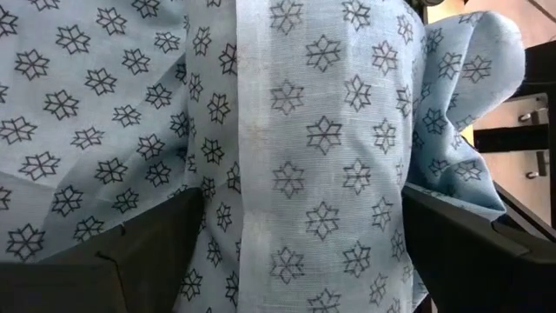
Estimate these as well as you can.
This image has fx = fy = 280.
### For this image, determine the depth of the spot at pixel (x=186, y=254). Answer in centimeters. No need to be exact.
9 cm

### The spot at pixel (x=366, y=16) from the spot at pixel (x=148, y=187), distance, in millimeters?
94 mm

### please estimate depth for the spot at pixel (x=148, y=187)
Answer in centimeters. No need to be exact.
11 cm

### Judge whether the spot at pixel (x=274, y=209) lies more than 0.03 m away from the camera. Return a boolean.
true

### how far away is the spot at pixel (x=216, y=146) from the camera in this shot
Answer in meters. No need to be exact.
0.09 m

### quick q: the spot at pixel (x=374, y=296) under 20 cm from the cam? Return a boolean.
true

